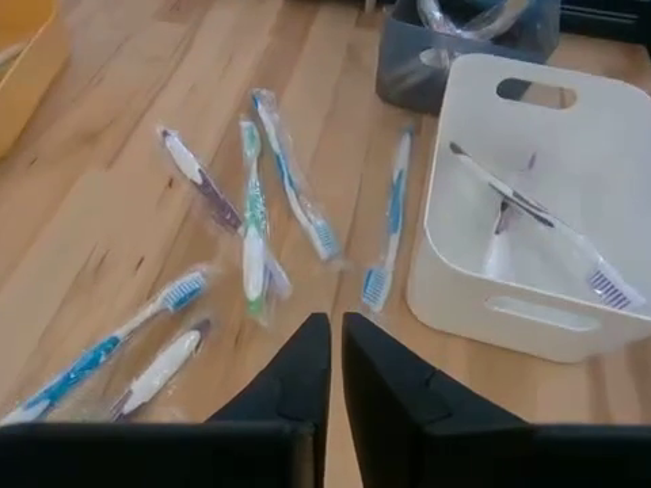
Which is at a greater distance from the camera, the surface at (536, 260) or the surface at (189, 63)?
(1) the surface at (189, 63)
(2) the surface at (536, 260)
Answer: 1
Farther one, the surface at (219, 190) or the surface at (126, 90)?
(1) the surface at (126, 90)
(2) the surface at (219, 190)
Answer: 1
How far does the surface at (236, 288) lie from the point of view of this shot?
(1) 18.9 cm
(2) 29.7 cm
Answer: 2
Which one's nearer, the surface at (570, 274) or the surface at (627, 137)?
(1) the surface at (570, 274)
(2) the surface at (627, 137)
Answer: 1
